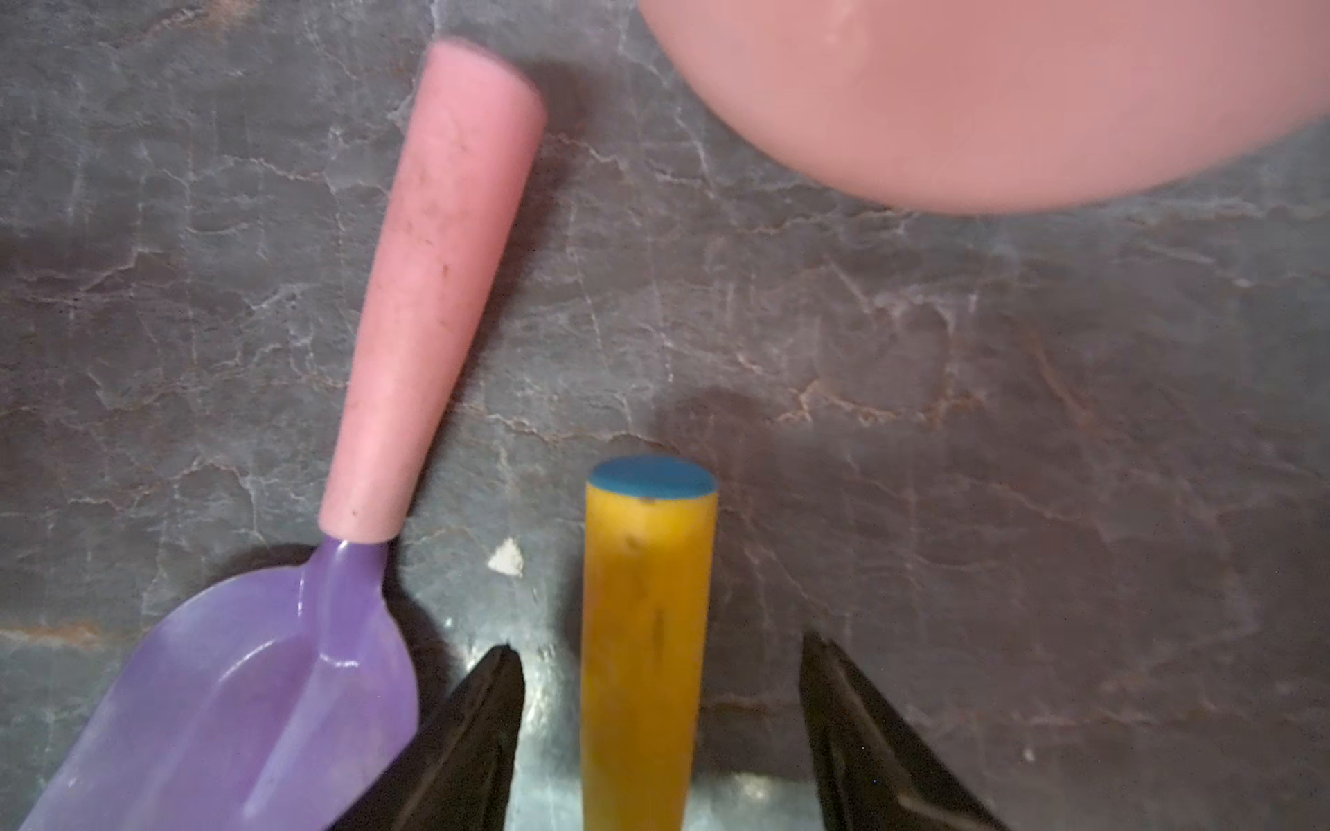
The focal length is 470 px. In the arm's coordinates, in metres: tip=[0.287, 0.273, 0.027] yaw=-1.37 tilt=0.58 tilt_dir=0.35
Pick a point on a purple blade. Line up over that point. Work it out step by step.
Purple blade: at (251, 719)
Spot straight below the gripper: (659, 672)
Offset right in the image: about -0.097 m
Offset up in the image: about -0.017 m
Image right, in the arm's axes = (cos(yaw), sin(yaw)) = (cos(-1.37), sin(-1.37)) = (0.199, -0.980)
Image up, in the arm's axes = (-sin(yaw), cos(yaw)) = (0.980, 0.199)
Move = offset right * image right + offset up * image up = -0.097 * (0.199, -0.980) + (-0.017) * (0.980, 0.199) = (-0.036, 0.092) m
Target = tip + move = (0.287, 0.273) + (-0.036, 0.092) = (0.251, 0.365) m
Length of the move = sqrt((-0.036)^2 + 0.092^2) = 0.099 m
Lined up before moving (within 0.02 m)? 0.099 >= 0.02, so no
